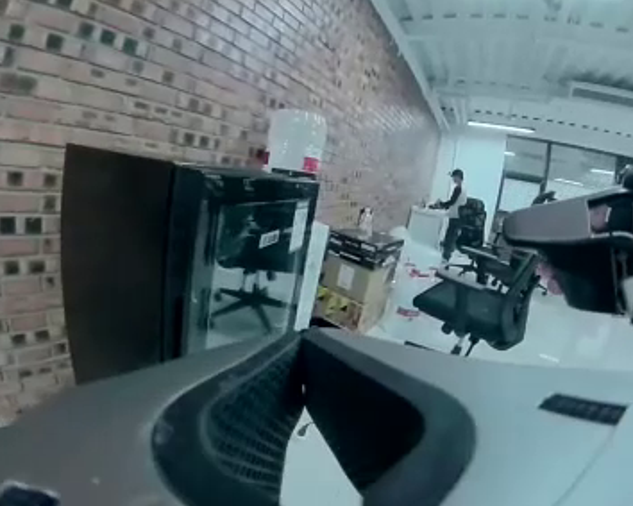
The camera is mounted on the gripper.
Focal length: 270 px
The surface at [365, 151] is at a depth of 213.4 centimetres.
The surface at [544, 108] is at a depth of 340.5 centimetres.
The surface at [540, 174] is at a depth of 433.2 centimetres.
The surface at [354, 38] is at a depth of 148.3 centimetres.
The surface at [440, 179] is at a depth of 500.6 centimetres.
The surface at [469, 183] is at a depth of 478.8 centimetres.
